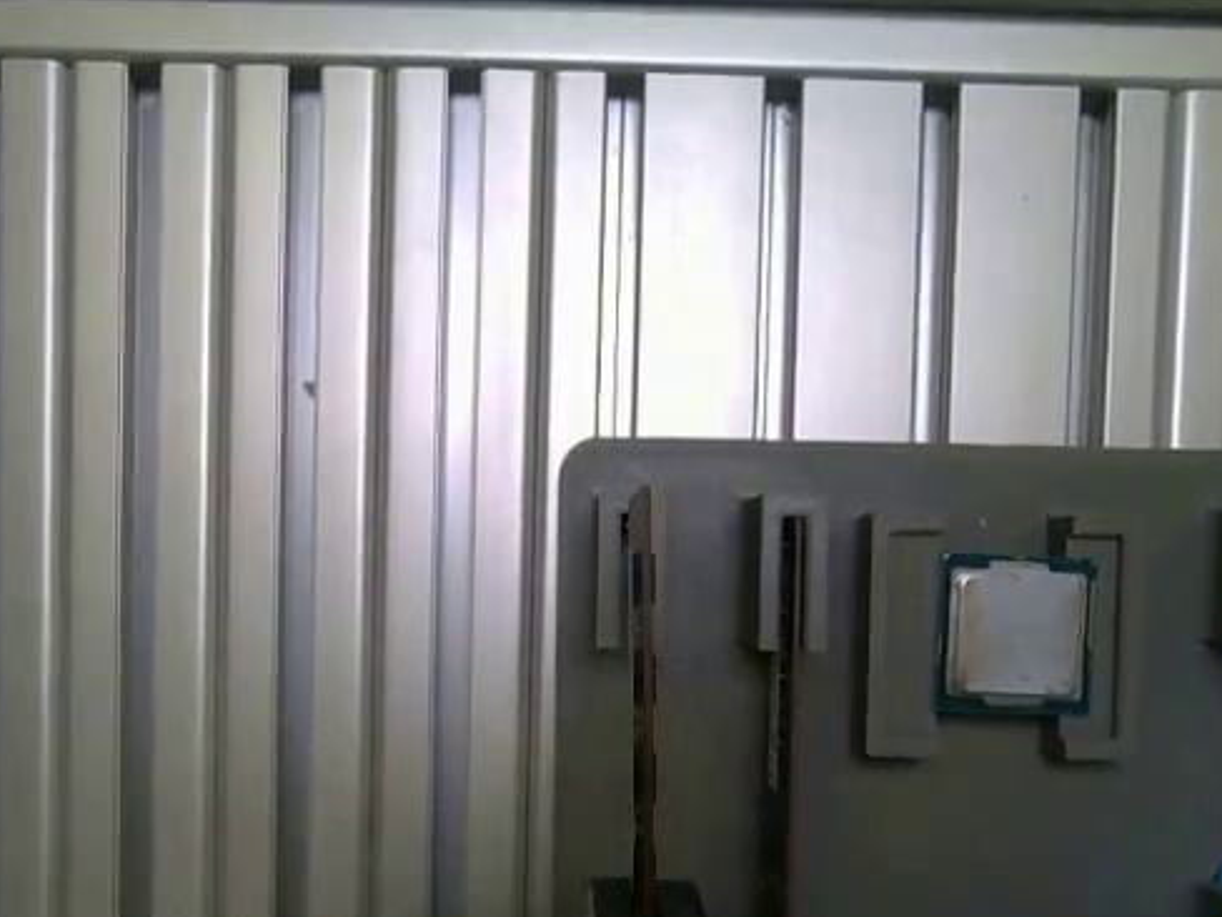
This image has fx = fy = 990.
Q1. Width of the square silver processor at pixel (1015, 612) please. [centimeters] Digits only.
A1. 3.3

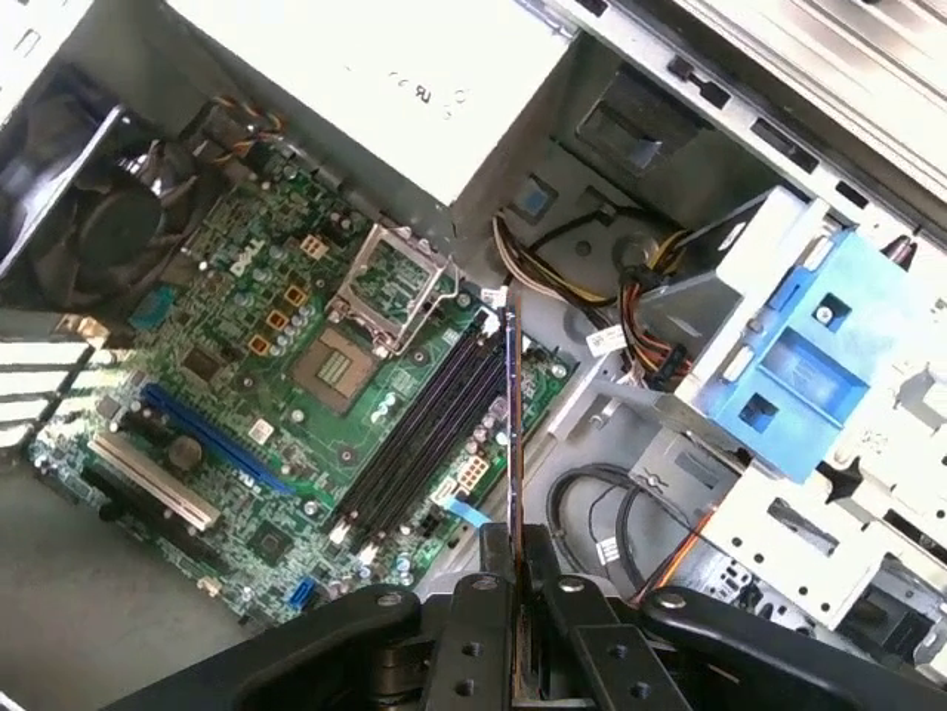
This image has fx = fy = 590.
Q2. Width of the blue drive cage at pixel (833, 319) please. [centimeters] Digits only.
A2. 4.5

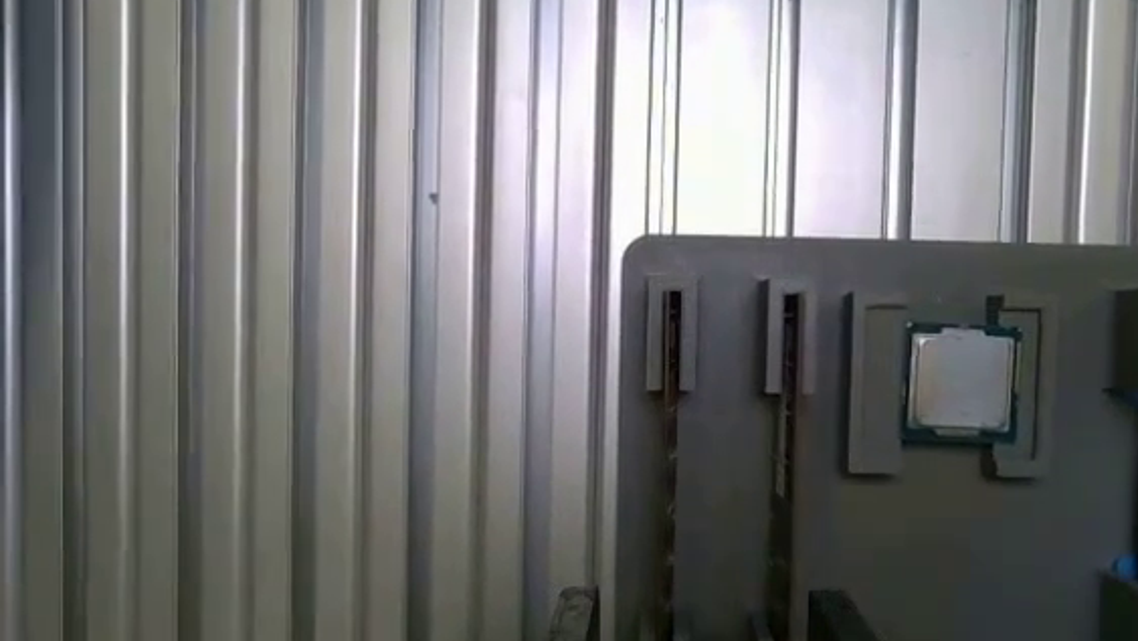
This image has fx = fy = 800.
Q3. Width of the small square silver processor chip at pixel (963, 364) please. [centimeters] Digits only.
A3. 3.3

